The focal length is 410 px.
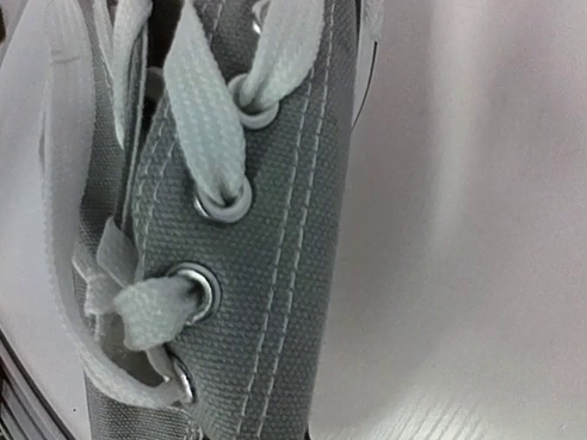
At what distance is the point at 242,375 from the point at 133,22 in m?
0.081

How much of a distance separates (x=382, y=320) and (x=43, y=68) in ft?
1.235

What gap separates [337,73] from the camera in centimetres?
8.1

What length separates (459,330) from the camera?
0.466ft

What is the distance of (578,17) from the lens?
0.414 ft

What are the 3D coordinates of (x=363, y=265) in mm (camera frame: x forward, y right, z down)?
(164, 28, 18)

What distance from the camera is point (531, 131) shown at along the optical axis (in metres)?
0.136

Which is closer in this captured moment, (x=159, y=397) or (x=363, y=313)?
(x=159, y=397)

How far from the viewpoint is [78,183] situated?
0.089 meters

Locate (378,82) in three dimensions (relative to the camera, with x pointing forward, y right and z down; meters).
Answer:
(0.168, 0.037, -0.059)

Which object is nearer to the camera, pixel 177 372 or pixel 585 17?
pixel 177 372

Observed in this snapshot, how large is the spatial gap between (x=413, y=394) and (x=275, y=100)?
0.126 meters

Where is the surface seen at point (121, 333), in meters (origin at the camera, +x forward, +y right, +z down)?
(0.073, -0.033, 0.022)

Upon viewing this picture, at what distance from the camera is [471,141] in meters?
0.147

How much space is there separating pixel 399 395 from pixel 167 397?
0.109 metres

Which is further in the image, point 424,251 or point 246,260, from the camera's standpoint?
point 424,251

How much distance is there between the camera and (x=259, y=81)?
0.076 metres

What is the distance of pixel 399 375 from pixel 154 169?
125mm

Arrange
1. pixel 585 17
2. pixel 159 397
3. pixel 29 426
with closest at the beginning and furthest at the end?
pixel 159 397 → pixel 585 17 → pixel 29 426

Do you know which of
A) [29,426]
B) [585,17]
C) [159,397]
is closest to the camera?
[159,397]

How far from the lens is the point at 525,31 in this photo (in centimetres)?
13.8

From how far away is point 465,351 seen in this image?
140 mm

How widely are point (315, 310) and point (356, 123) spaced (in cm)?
10.9
